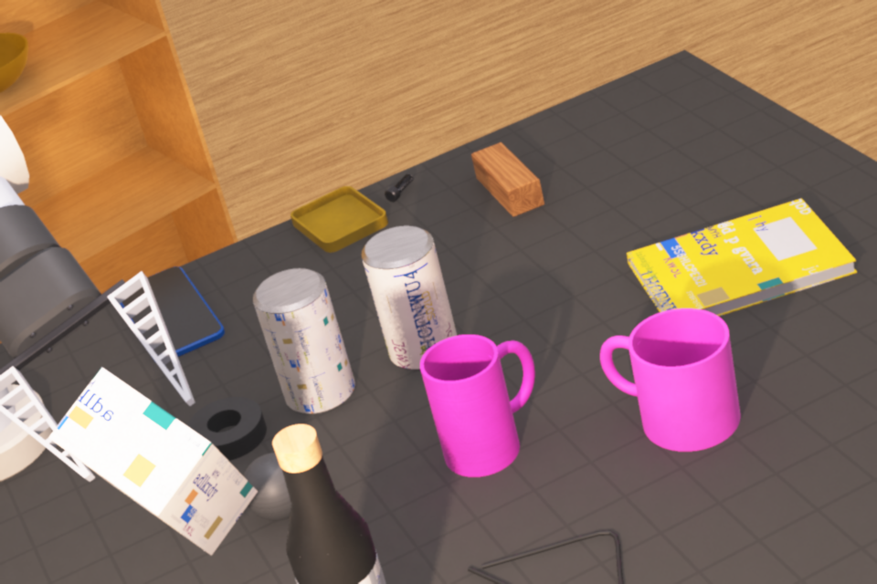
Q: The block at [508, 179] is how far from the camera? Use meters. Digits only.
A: 1.77
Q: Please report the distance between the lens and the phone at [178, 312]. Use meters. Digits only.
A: 1.74
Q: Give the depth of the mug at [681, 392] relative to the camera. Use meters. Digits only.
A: 1.38
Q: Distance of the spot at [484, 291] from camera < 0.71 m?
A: No
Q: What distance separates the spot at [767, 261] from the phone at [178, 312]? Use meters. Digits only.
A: 0.59
